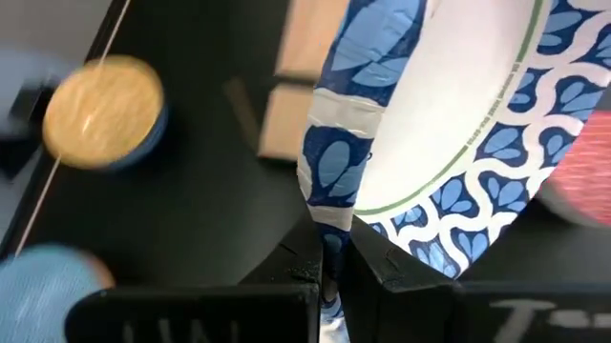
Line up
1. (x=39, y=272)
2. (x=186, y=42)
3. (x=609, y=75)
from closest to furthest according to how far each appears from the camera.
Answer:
(x=609, y=75) → (x=39, y=272) → (x=186, y=42)

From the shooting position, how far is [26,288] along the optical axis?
0.285 m

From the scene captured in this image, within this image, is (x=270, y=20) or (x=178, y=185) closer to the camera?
(x=178, y=185)

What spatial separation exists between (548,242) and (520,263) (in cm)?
4.2

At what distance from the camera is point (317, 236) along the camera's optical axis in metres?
0.081

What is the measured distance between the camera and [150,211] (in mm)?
351

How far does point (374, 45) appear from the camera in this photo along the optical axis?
6.5 cm

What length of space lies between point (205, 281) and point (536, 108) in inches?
12.49

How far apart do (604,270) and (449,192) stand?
308 mm

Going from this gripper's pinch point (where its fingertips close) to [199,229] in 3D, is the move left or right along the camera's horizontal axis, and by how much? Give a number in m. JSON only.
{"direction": "left", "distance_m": 0.126}

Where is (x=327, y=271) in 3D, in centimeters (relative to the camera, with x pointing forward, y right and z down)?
(8.8, 0.7, 2.8)

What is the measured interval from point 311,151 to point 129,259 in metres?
0.337

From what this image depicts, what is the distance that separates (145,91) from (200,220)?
16.8 cm

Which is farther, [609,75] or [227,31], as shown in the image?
[227,31]

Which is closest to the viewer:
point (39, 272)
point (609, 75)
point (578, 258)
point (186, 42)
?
point (609, 75)

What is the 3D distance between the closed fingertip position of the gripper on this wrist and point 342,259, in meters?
0.025

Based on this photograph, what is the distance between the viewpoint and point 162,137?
0.382 meters

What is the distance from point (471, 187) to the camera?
0.539ft

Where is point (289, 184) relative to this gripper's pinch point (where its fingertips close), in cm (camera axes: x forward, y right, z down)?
(25.1, -2.6, -0.3)

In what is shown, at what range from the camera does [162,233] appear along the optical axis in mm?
344

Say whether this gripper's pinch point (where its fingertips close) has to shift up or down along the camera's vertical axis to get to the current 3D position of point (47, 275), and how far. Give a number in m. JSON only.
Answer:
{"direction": "down", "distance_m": 0.079}

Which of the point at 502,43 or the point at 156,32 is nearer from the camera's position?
the point at 502,43

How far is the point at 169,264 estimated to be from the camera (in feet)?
1.093

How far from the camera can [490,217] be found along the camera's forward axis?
0.163 metres

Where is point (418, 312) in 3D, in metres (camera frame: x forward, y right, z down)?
(0.047, 0.018, 0.022)

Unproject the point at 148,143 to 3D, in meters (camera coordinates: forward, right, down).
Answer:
(0.328, -0.164, -0.030)
